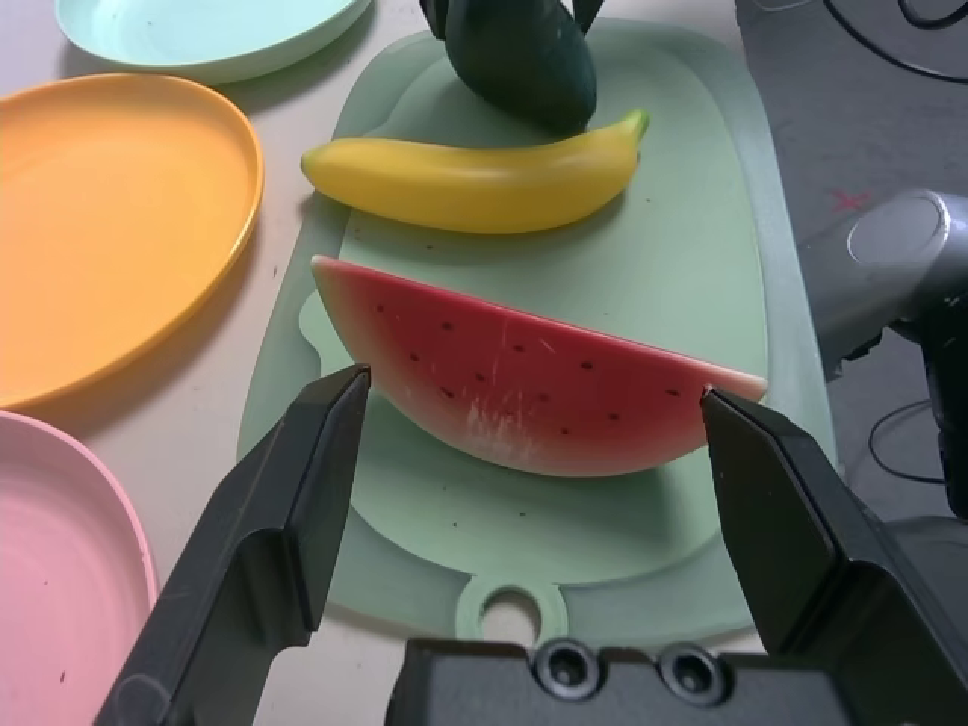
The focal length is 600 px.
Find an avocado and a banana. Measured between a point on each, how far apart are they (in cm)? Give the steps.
Avocado: pixel (519, 53), depth ≈ 27.9 cm
Banana: pixel (428, 185), depth ≈ 25.8 cm
Difference across the image ≈ 8.0 cm
Depth difference = 27.9 - 25.8 = 2.1 cm
Straight-line distance = sqrt(difference across the image^2 + depth difference^2) = sqrt(8.0^2 + 2.1^2) = 8.3 cm
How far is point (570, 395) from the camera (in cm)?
17.1
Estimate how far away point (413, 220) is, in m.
0.268
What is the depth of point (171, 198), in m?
0.296
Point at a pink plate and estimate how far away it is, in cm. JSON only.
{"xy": [79, 583], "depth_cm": 19.8}
